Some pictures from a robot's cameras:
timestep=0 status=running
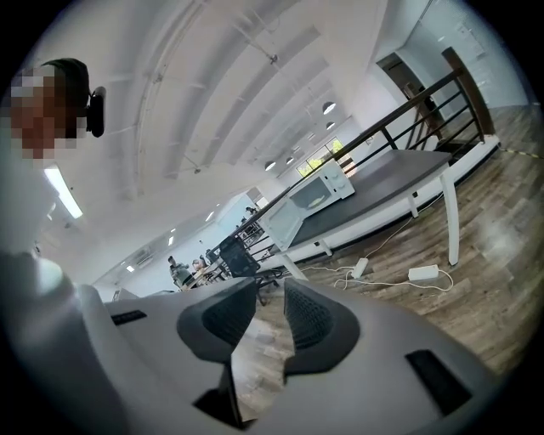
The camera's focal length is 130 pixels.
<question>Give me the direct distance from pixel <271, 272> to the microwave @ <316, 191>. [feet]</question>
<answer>around 6.1 ft</answer>
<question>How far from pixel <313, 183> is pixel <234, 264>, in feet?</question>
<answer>around 6.3 ft</answer>
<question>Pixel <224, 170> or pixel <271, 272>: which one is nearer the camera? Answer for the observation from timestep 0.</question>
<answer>pixel <271, 272></answer>
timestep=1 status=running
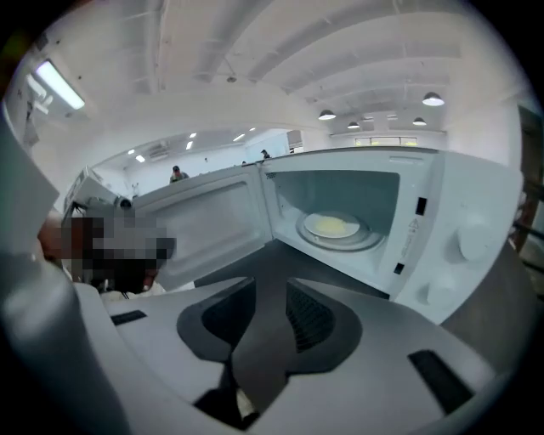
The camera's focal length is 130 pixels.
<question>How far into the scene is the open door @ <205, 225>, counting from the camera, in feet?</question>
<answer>around 1.0 ft</answer>
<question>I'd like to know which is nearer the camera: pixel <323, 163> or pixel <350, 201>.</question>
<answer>pixel <323, 163></answer>
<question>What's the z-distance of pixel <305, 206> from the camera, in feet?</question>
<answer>around 1.6 ft</answer>
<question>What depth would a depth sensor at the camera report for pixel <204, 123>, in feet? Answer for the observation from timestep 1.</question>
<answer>around 9.3 ft</answer>
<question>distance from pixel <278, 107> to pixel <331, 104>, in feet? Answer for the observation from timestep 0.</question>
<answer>around 6.1 ft</answer>
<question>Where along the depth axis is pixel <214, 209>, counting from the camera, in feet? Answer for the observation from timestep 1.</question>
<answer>around 1.0 ft</answer>
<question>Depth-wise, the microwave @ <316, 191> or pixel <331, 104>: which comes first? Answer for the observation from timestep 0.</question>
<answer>the microwave @ <316, 191></answer>
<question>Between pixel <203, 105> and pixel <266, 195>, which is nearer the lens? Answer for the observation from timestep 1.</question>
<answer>pixel <266, 195></answer>
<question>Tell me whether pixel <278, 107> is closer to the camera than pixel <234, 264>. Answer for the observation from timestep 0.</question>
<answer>no</answer>
